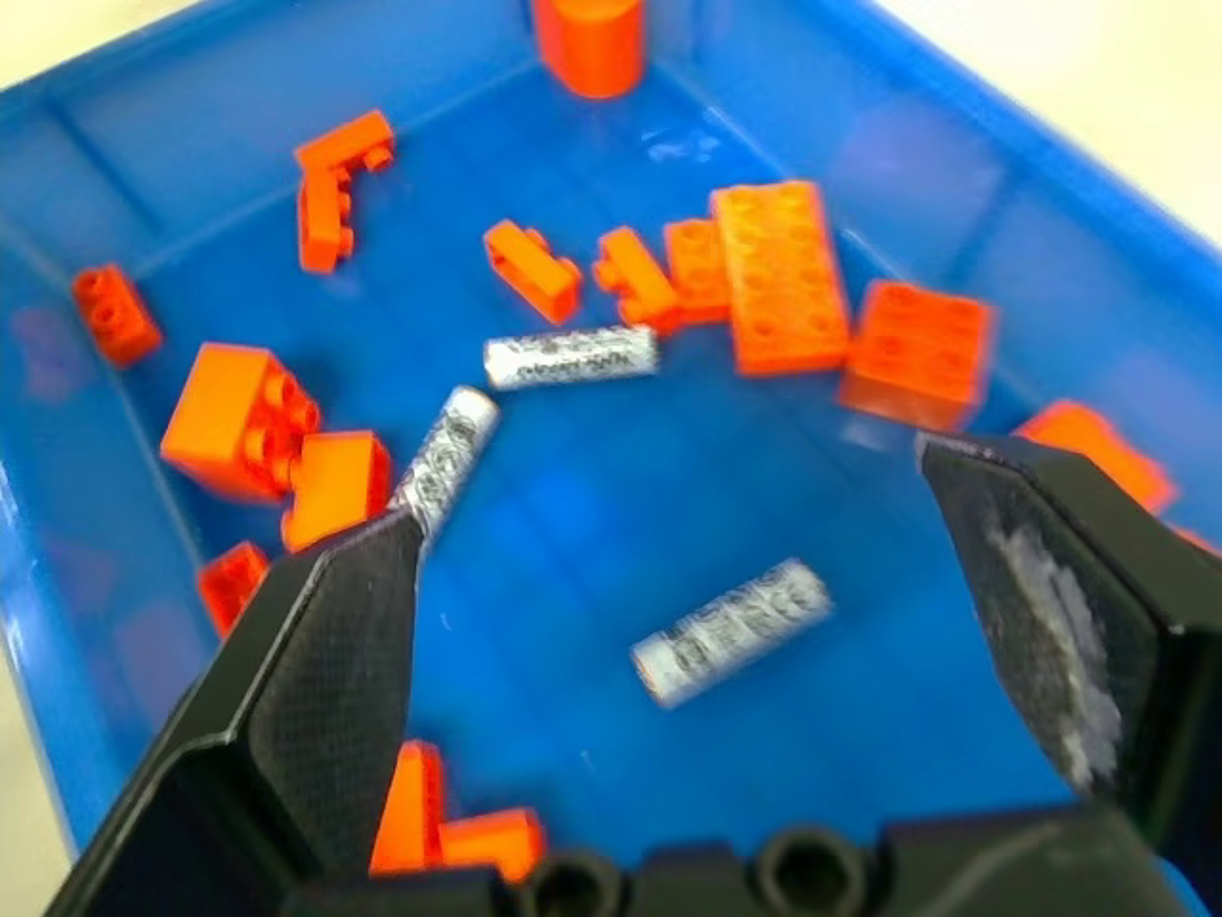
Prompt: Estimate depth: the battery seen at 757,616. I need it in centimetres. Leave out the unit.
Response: 18.5

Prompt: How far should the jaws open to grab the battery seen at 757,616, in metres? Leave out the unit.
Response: 0.016

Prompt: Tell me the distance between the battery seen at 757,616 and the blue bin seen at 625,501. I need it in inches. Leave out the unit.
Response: 1.8

